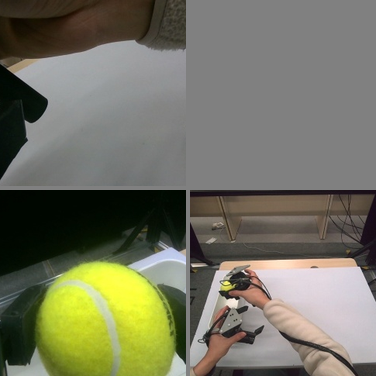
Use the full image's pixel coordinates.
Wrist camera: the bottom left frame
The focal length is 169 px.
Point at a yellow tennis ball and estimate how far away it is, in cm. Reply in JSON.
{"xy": [104, 321], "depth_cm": 6.3}
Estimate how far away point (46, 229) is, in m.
1.04
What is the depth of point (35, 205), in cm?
91.4
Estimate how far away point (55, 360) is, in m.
0.07
